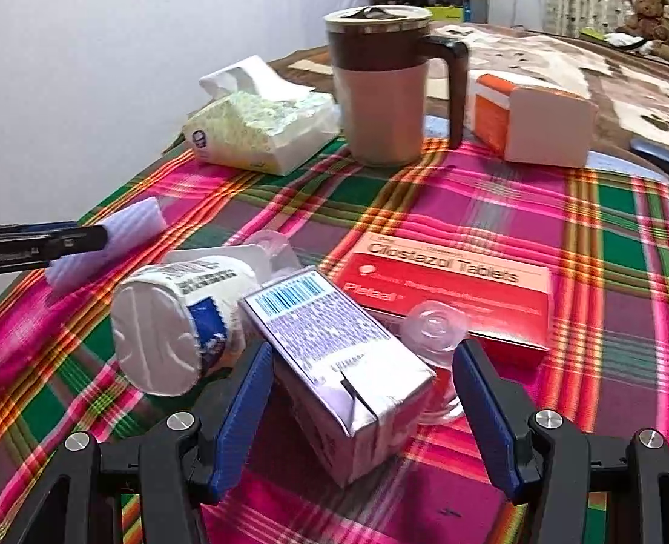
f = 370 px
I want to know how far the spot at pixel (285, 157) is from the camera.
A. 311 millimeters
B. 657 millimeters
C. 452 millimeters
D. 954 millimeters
A.
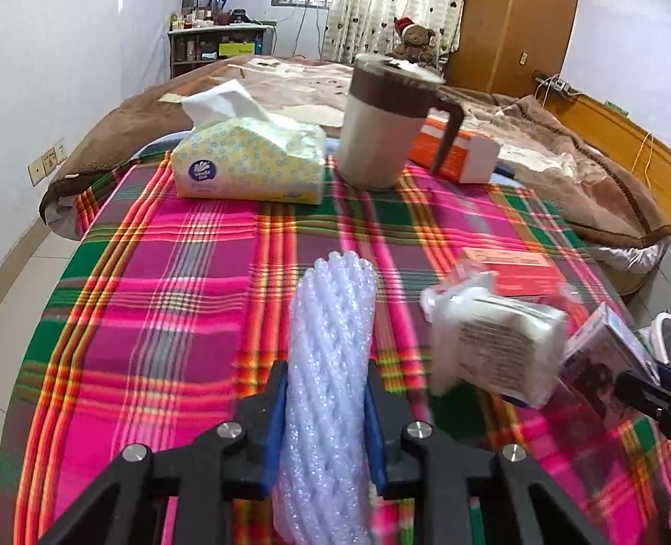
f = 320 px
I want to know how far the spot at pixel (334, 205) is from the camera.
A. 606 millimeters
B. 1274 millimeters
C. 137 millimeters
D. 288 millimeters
D.
